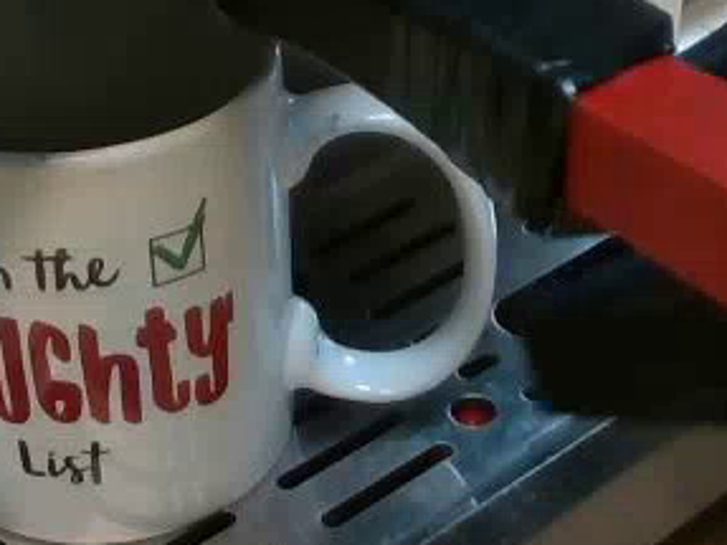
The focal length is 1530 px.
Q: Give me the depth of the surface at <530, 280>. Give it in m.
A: About 0.391 m.
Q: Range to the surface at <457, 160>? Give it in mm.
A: About 204 mm.
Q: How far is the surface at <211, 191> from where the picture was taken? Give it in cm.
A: About 27.9 cm.
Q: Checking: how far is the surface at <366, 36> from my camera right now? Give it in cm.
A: About 21.1 cm.
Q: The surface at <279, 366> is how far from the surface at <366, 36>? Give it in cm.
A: About 12.3 cm.
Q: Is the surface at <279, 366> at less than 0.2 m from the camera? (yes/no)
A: No.
